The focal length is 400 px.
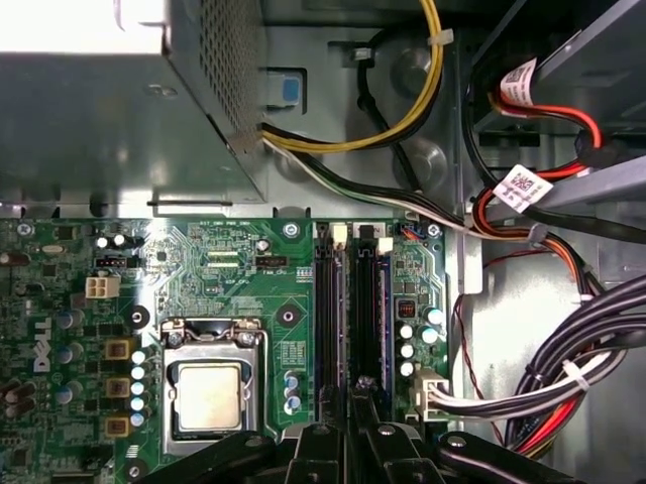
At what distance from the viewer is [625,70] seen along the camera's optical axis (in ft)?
0.472

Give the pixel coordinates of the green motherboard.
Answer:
[232,272]

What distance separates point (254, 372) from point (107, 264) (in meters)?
0.091

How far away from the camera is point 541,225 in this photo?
0.172 meters

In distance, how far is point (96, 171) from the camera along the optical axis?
0.139m

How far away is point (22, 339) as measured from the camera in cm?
19.6

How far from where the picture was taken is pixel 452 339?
0.689ft

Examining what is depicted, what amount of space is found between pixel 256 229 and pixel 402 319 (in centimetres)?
8.5

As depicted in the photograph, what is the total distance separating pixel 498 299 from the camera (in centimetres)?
22.1

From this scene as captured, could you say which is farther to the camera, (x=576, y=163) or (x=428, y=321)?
(x=428, y=321)

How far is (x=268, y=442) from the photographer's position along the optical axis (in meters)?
0.097

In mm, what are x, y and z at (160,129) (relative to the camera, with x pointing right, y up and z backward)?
(-39, 29, -96)

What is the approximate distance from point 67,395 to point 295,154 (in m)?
0.160

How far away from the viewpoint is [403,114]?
21.9 centimetres

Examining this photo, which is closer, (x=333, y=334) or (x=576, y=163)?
(x=576, y=163)

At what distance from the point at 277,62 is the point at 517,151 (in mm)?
140

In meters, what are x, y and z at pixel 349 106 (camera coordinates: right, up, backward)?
(0.015, 0.077, -0.218)

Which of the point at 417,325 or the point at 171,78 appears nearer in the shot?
the point at 171,78
